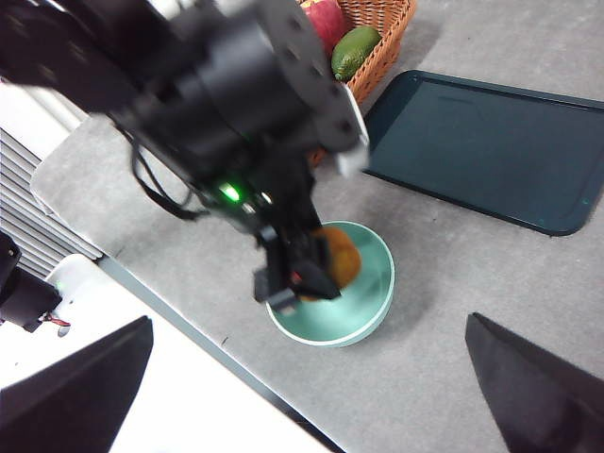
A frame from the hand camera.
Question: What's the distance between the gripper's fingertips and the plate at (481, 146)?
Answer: 397mm

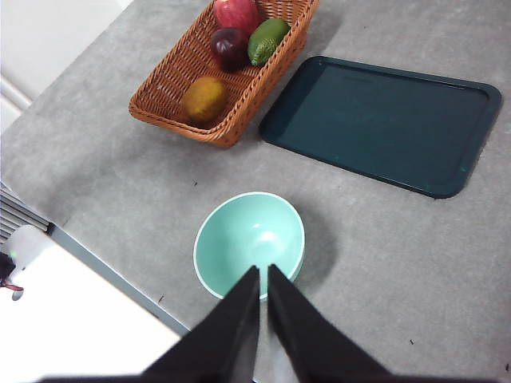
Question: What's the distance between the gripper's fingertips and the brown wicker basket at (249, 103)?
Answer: 375mm

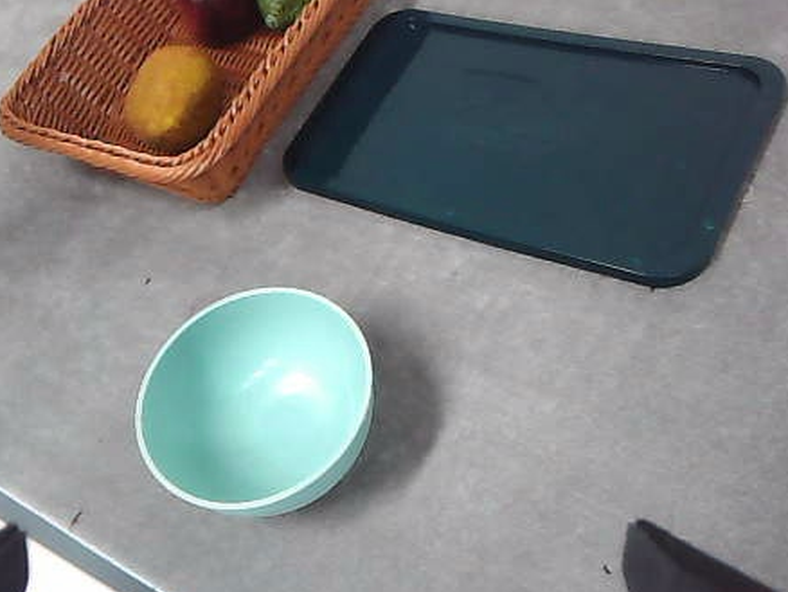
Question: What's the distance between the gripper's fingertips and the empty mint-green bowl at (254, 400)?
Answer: 320mm

